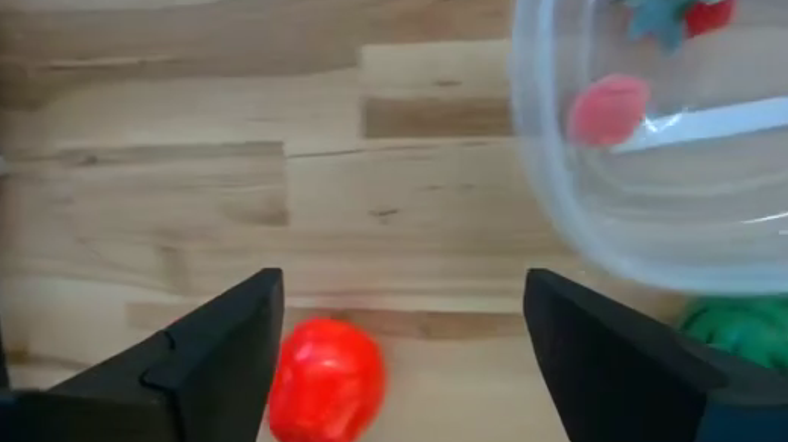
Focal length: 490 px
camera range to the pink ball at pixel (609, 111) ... 22 cm.
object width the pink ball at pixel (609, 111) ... 3 cm.
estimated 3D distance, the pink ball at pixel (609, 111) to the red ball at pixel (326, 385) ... 18 cm.
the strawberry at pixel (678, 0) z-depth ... 20 cm.
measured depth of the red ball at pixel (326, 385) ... 23 cm.
